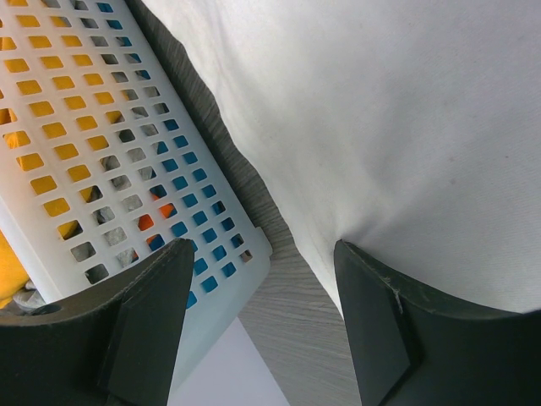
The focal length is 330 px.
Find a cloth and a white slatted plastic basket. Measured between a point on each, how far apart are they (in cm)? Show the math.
Cloth: at (384, 117), depth ~ 10.6 cm
White slatted plastic basket: at (89, 99), depth ~ 15.5 cm
Difference in the image plane ~ 12.4 cm
Depth difference = 15.5 - 10.6 = 4.9 cm
Distance = sqrt(difference in the image plane**2 + depth difference**2) = sqrt(12.4**2 + 4.9**2) = 13.3 cm
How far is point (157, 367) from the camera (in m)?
0.101
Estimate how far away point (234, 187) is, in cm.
20.7
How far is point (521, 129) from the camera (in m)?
0.079
